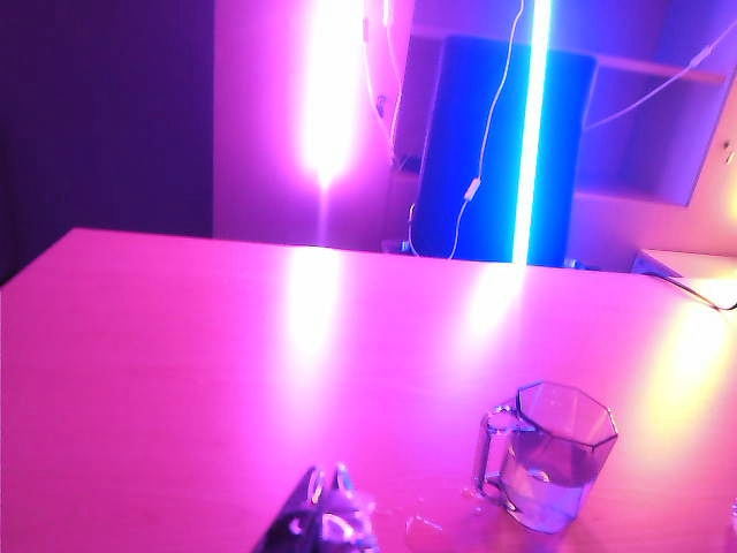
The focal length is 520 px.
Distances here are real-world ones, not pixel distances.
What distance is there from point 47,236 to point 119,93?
51.8 centimetres

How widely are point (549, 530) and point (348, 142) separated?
1.295 metres

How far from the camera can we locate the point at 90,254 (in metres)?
0.829

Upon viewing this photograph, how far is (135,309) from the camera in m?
0.688

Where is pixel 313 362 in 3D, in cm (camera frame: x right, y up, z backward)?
(-7.7, -10.1, -62.6)

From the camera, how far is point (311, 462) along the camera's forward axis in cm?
47.5

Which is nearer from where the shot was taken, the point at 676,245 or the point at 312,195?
the point at 312,195

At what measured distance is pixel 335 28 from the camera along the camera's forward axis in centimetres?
144.5

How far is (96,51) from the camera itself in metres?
1.493

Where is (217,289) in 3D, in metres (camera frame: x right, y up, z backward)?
(-0.238, -0.018, -0.773)

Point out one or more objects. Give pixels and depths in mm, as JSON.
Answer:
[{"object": "mug", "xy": [552, 461], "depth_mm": 402}]

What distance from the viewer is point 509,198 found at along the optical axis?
1483mm

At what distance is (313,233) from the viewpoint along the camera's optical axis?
1.630 metres

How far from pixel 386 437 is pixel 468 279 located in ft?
1.551

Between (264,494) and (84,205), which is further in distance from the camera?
(84,205)

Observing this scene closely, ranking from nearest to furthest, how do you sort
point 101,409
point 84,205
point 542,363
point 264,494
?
point 264,494
point 101,409
point 542,363
point 84,205

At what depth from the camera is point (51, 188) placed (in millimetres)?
1616

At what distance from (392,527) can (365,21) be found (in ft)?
4.538
